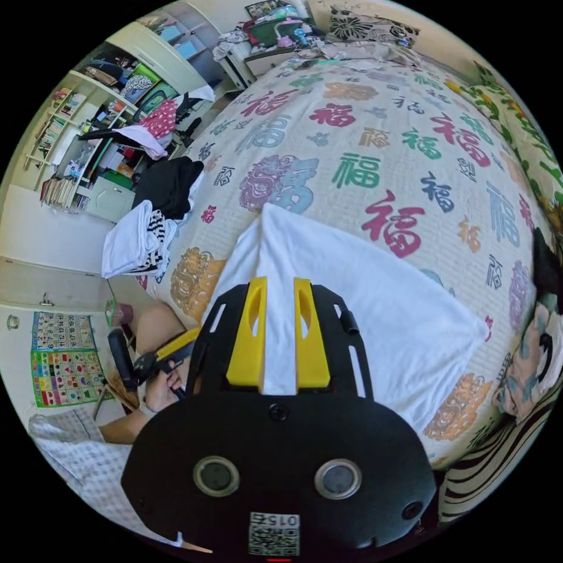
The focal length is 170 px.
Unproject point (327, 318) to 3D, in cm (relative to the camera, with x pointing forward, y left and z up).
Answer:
(8.4, -2.4, -1.9)

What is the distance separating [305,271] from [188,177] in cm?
35.8

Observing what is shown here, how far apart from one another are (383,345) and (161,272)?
0.488m

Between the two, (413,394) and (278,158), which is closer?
(413,394)

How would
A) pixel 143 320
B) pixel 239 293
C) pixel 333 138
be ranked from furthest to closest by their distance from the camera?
1. pixel 143 320
2. pixel 333 138
3. pixel 239 293

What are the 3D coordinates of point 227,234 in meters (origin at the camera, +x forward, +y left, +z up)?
(0.312, 0.106, 0.092)

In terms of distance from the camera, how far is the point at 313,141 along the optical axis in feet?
0.896

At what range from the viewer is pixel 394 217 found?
0.696 ft

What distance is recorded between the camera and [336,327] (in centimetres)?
7.9

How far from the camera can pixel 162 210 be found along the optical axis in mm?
329

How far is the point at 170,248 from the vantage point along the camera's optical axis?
0.372 meters

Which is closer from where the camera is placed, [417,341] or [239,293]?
[239,293]

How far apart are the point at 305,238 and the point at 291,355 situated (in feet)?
0.602

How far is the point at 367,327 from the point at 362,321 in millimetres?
12

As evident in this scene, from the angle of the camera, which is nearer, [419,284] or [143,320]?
[419,284]

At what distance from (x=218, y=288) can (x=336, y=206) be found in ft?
0.831

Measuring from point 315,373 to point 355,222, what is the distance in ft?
0.777

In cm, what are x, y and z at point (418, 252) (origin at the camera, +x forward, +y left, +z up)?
(19.7, -20.1, 4.3)

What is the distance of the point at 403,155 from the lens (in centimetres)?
20.8

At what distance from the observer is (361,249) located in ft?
0.741

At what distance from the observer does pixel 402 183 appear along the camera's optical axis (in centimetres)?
20.9

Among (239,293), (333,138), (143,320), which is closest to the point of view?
(239,293)

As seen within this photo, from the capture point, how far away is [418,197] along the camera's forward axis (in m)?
0.198
